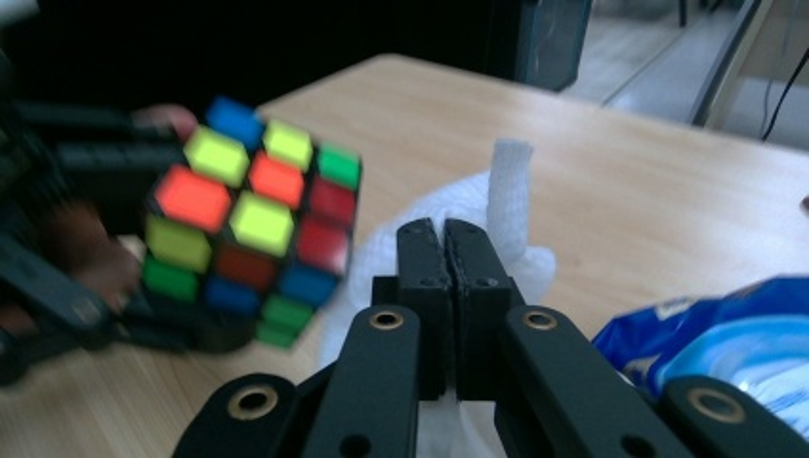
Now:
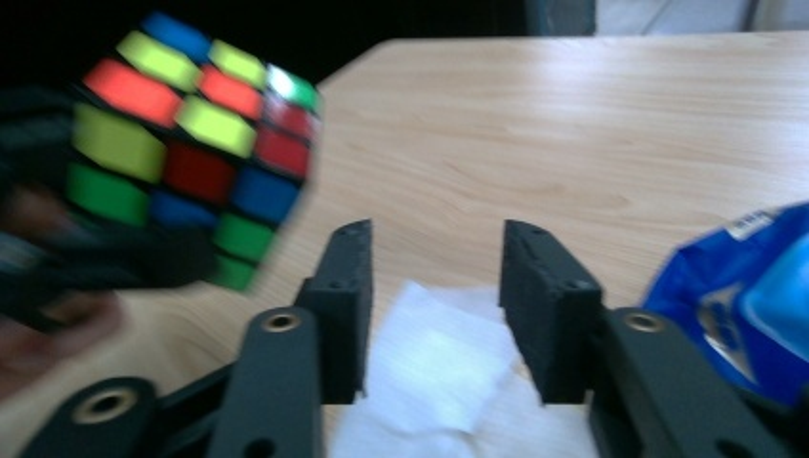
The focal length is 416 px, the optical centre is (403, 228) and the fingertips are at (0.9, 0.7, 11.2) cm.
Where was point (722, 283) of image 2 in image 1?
[644, 354]
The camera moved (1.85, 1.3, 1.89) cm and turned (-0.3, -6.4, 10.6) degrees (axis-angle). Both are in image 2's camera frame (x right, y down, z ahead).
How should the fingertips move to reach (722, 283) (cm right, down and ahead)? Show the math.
Same point in image 1: (644, 354)
Lens distortion: small
With the camera's turn undone = (644, 354) rotated by (0.3, 6.4, -10.6) degrees = (731, 307)
Shift in y = 307 − 283 = 24 px
Pixels from centre = 307 − 228 = 79 px
Depth = (focal length × move down − pixels from centre × move ahead) / shift = (416 × 1.3 − 79 × 1.89) / 24 = (540.8 − 149.31) / 24 = 391.49 / 24 = 16.3 cm
Right of the camera = (x − centre x) × depth / focal length = (722 − 403) × 16.3 / 416 = 12.5 cm
Down from the camera = (y − centre y) × depth / focal length = (283 − 228) × 16.3 / 416 = 2.2 cm
From the fingertips = (right, down, depth) − fingertips = (12.5, 2.2, 16.3) − (0.9, 0.7, 11.2) = (11.6, 1.5, 5.1) cm
Between the fingers? no
